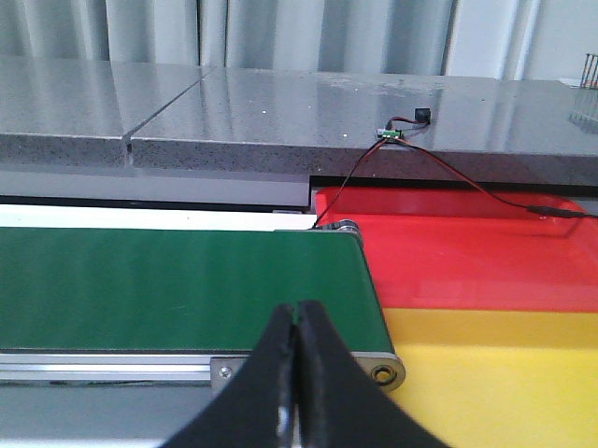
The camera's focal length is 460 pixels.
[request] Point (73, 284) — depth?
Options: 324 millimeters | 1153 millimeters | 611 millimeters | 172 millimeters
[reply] 324 millimeters
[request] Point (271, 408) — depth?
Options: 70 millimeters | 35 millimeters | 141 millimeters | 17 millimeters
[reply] 70 millimeters
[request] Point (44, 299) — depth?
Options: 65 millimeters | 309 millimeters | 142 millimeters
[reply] 309 millimeters
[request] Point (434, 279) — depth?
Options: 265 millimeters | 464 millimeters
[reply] 464 millimeters
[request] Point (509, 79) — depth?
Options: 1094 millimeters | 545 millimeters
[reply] 1094 millimeters
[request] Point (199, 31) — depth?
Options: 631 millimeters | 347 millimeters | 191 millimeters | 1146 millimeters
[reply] 1146 millimeters
